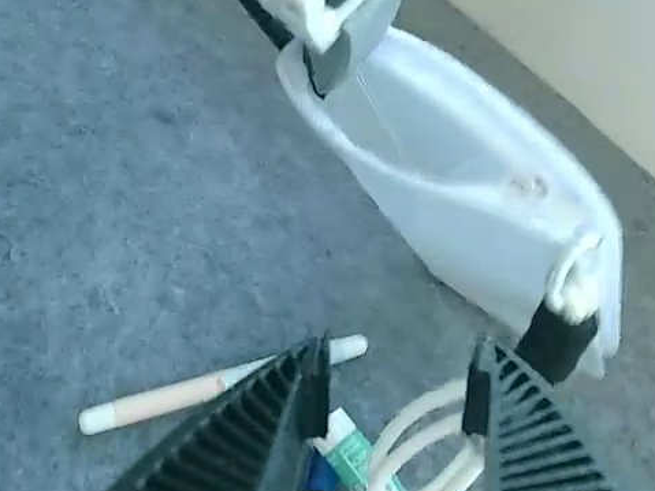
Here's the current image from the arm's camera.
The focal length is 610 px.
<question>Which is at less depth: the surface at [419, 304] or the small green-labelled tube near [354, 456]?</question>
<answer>The small green-labelled tube near [354, 456].</answer>
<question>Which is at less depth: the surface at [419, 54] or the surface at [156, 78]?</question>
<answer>The surface at [419, 54].</answer>
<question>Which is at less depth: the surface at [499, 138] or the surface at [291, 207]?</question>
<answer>The surface at [499, 138].</answer>
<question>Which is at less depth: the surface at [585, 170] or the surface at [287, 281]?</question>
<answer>The surface at [287, 281].</answer>
